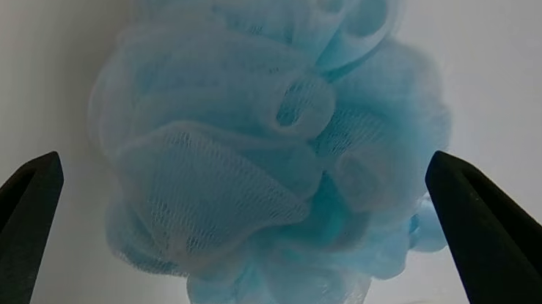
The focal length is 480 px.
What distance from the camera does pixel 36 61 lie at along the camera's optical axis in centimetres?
22.8

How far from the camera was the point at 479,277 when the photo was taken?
0.099 meters

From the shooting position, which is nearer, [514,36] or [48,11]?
[48,11]

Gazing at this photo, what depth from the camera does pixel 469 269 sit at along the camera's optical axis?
0.102 metres

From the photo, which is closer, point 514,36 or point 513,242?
point 513,242

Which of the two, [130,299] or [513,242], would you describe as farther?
[130,299]

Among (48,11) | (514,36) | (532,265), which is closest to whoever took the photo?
(532,265)

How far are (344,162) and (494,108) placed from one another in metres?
0.146

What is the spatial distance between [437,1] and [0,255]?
0.236 metres

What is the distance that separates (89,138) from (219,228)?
0.135m

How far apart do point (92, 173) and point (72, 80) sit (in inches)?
1.89

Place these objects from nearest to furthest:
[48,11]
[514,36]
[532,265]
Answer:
[532,265]
[48,11]
[514,36]

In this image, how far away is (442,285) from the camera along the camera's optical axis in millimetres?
264

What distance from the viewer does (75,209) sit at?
0.235m

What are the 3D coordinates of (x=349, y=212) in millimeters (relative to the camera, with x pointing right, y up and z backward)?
(23, -19, -149)

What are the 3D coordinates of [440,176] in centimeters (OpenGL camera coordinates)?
(3.9, -0.6, -11.9)

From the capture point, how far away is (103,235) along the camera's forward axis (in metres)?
0.238

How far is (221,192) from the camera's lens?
0.419ft

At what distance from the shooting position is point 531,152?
0.265 metres

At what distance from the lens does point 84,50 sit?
231 millimetres

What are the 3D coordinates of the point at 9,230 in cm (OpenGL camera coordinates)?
(-4.9, -1.5, -8.2)

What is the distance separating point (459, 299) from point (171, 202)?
7.90 inches
